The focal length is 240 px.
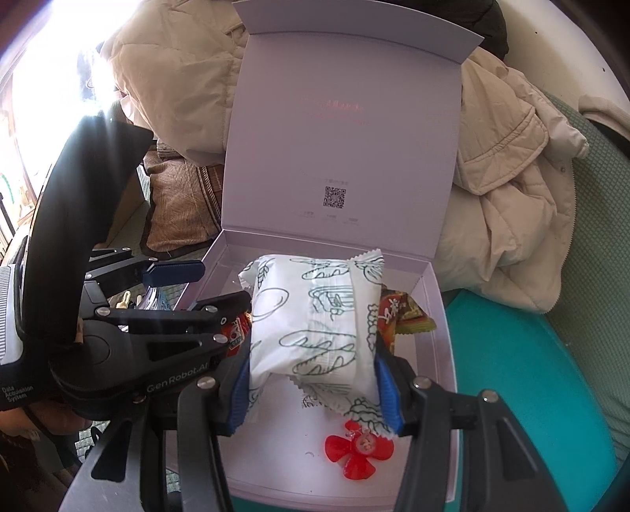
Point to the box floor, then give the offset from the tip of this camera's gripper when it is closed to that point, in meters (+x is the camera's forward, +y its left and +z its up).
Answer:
(284,465), offset (0.014, 0.023, -0.112)

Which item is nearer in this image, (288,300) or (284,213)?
(288,300)

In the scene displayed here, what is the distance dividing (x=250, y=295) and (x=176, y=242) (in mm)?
179

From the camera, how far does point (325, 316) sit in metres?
0.101

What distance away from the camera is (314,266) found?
0.121m

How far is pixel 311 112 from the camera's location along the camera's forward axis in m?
0.187

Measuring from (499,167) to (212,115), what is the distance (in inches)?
13.25

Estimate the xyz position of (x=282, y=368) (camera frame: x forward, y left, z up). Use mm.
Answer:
(90, 12, -38)

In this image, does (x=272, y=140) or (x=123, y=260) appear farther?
(x=272, y=140)

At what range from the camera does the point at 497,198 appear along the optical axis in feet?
0.702

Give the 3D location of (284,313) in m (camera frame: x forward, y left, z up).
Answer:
(0.102, 0.012, -0.017)

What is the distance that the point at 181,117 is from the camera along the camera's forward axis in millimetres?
180

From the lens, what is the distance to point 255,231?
0.240 m

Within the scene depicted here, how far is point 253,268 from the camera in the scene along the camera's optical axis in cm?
13.7

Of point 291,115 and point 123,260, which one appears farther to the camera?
point 291,115

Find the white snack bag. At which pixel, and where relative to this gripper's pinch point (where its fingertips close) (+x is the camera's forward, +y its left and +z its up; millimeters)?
[315,319], offset (-29, 0, 17)

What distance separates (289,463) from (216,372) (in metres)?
0.126

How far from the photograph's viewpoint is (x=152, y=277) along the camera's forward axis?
0.147 meters

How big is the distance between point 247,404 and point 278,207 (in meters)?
0.183
